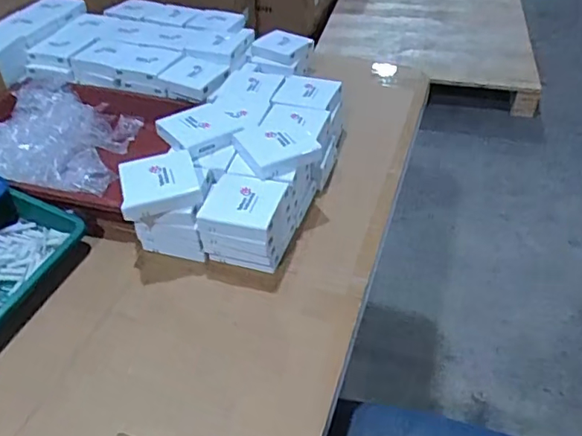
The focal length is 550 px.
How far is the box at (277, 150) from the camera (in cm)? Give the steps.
Opposite edges: (244, 161), (314, 136)
Physical size ≈ 9.4 cm
Size in pixels = √((314 - 244)² + (161 - 136)²) = 74 px
Distance from the camera = focal length · physical size / size in pixels = 550 · 9.4 / 74 = 69.9 cm
